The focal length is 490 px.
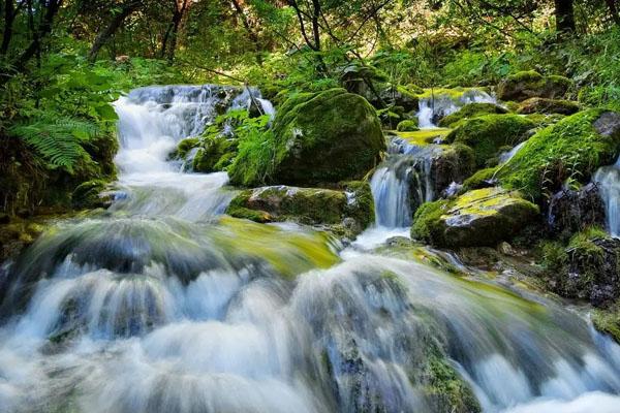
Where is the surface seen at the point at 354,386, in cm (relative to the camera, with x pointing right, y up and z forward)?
(25, -101, 276)

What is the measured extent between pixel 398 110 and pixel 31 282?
818cm

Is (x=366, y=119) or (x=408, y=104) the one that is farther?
(x=408, y=104)

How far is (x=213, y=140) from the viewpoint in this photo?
8.88 m

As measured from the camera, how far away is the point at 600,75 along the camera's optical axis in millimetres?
7457

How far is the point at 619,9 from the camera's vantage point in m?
6.80

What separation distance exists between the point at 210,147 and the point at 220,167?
2.27 ft

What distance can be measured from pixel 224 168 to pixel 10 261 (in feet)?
14.5

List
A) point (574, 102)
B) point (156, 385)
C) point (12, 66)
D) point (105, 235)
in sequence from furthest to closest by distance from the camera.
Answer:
point (574, 102)
point (105, 235)
point (12, 66)
point (156, 385)

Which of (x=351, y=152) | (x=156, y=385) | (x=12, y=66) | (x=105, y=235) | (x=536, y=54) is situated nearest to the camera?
(x=156, y=385)

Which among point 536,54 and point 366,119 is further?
point 536,54

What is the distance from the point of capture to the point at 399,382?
9.23 ft

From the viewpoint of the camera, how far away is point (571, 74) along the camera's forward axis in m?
10.7

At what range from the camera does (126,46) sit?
15.7m

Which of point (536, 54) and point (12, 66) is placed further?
point (536, 54)

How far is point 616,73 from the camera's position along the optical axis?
6625mm

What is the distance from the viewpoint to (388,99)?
1113 cm

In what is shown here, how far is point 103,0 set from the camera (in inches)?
150

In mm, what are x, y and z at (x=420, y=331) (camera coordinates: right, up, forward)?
(711, -811, 3197)

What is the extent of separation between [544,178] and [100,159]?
19.6 ft

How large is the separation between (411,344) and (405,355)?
0.11 m

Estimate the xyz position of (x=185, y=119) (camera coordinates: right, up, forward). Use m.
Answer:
(-2.84, 1.99, 11.29)

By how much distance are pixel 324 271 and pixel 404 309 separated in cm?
79
